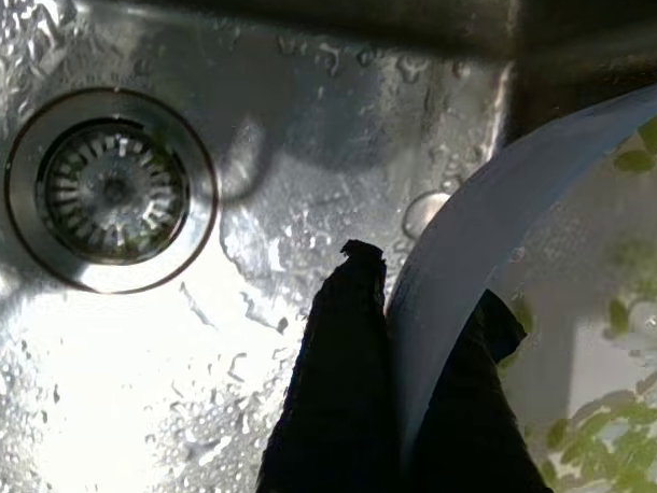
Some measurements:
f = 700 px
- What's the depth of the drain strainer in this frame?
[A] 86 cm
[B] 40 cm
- B
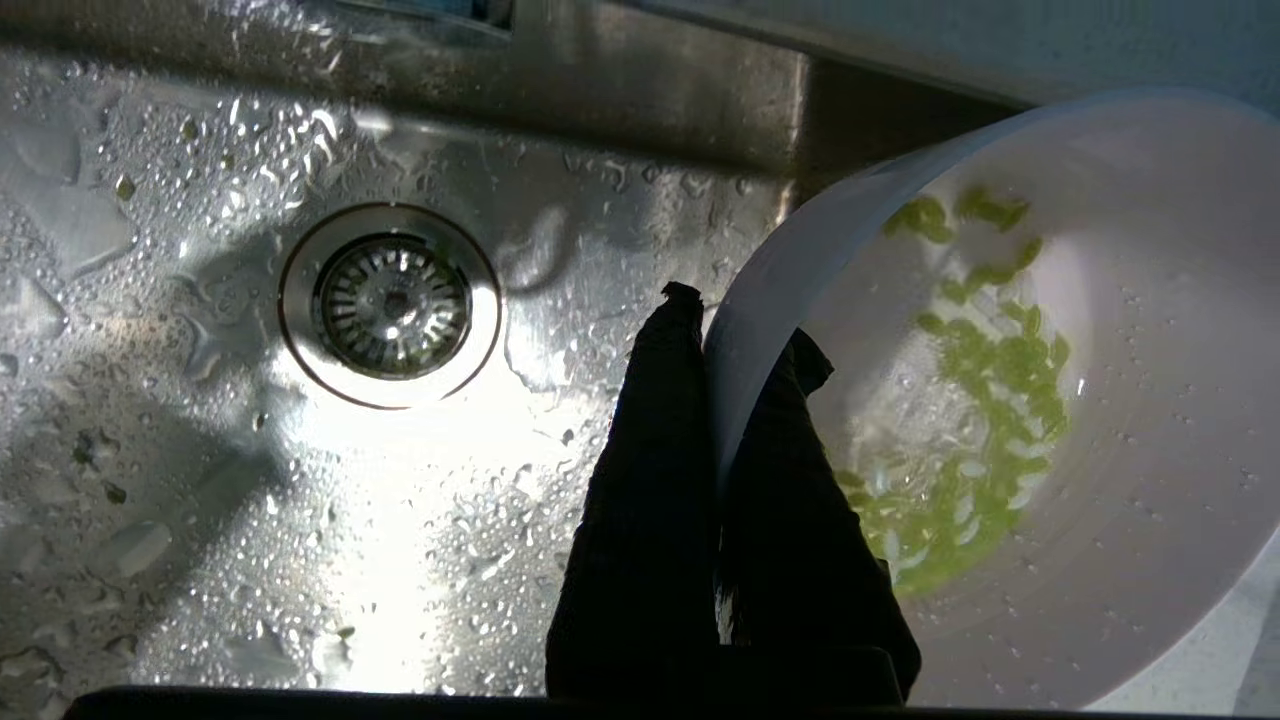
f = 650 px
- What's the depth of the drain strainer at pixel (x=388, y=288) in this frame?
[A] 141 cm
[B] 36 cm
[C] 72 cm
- B
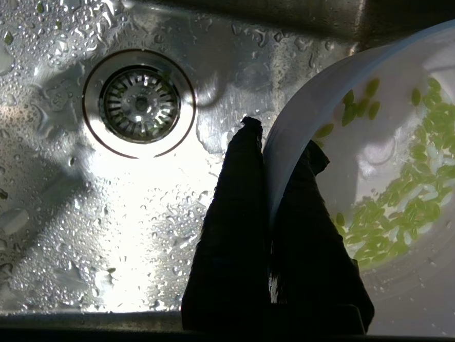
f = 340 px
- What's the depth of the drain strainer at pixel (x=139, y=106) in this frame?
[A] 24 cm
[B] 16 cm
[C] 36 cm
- C
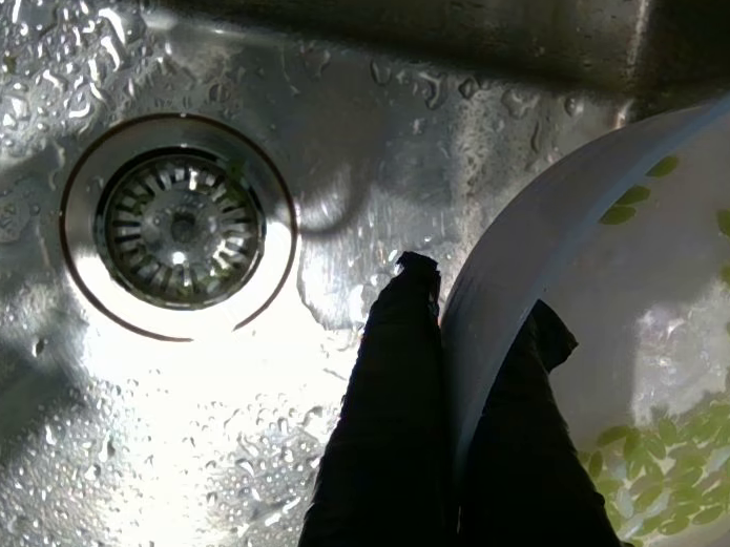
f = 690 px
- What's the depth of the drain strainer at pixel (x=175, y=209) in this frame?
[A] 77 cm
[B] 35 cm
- B
